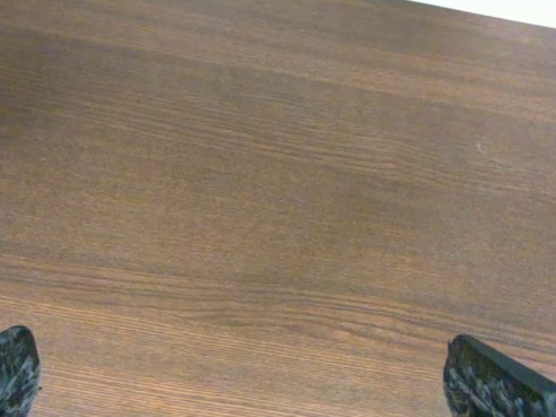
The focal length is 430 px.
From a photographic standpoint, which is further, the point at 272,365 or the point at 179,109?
the point at 179,109

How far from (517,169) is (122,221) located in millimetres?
419

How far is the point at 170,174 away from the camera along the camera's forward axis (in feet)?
1.367

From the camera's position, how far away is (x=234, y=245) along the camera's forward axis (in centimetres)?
40.1

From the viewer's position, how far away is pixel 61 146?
1.343 ft

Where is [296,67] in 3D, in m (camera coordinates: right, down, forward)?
(0.020, -0.160, 0.485)

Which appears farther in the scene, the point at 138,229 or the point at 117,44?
the point at 117,44

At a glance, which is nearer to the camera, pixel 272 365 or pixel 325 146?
pixel 272 365

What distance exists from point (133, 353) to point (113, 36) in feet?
1.117

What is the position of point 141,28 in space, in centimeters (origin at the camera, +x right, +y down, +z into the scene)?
(-15.6, -20.5, 47.3)

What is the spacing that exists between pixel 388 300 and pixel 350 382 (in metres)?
0.082

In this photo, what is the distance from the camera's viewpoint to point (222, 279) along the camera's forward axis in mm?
388

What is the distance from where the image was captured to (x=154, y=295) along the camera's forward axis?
1.226ft

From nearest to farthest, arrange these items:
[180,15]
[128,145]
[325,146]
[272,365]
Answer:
1. [272,365]
2. [128,145]
3. [325,146]
4. [180,15]

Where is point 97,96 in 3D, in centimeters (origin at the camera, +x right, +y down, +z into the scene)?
(-19.0, -11.8, 43.5)

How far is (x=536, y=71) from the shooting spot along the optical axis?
0.535 meters

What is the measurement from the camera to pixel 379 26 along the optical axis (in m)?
0.524

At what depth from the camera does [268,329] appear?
1.244 ft

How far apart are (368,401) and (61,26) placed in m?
0.496

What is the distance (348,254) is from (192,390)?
0.611ft

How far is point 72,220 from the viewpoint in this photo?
1.265 feet

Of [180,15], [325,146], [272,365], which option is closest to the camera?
[272,365]

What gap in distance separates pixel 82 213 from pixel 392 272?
0.299m
